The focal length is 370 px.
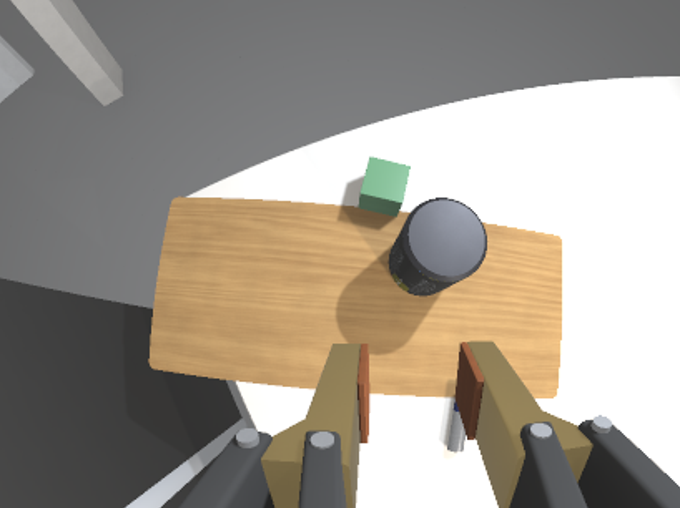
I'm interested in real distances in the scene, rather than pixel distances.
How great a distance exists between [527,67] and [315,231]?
1.502 m

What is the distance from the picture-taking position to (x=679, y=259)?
0.402m

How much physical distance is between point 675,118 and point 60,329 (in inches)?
44.16

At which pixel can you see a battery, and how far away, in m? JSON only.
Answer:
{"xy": [456, 432], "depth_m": 0.343}

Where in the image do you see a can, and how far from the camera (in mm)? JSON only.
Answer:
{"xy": [438, 246], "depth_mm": 293}

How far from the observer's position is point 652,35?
4.922 ft

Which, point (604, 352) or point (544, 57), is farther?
point (544, 57)

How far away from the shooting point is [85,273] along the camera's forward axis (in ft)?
3.829

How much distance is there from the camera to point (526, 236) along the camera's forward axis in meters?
0.409

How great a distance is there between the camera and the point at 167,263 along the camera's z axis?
0.407 m

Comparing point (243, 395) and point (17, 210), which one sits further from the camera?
point (17, 210)

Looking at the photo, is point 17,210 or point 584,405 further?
point 17,210

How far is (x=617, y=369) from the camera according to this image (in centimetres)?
36.8

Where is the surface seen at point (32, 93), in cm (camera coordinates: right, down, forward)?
(-167.1, -92.1, 140.2)

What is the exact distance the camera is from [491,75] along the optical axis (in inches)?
52.53

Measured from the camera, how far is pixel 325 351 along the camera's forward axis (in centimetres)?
38.2

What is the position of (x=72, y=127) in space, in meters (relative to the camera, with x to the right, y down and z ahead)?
(-1.218, -0.612, 1.323)

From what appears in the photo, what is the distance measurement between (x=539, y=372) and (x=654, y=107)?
553 millimetres

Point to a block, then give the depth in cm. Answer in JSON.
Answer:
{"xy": [384, 186], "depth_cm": 37.6}

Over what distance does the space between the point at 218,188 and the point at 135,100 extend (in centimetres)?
130.3
